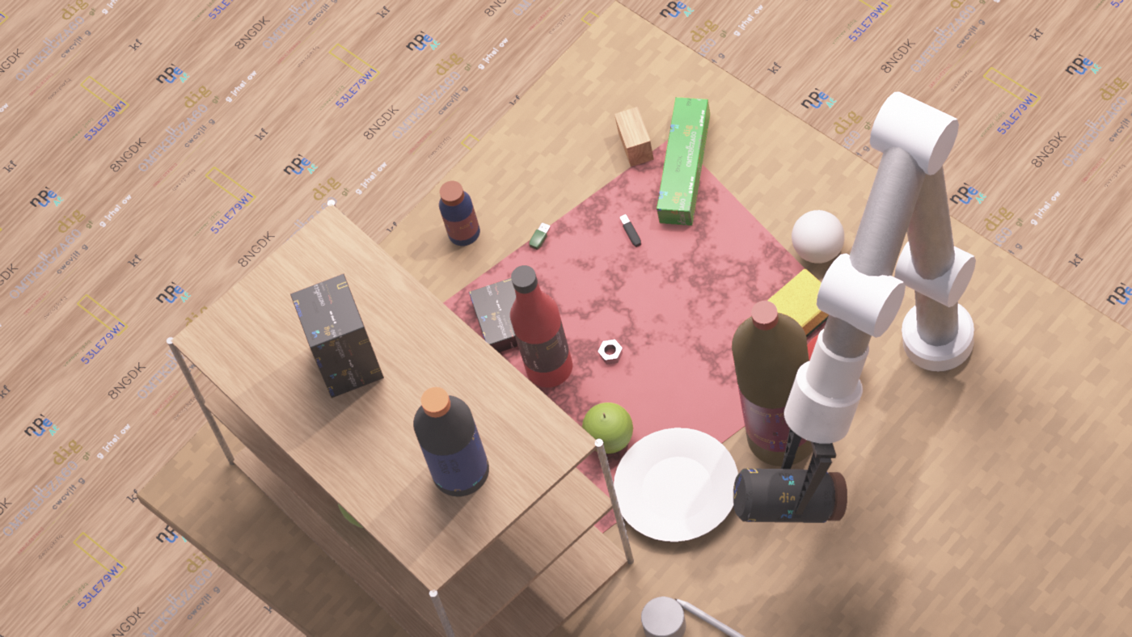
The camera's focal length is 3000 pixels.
| breadth of the box near (336, 335) | 0.2ft. |
| est. distance the bottle near (538, 331) to the box near (336, 335) | 1.3ft. |
| range to the jar near (783, 495) | 11.3ft. |
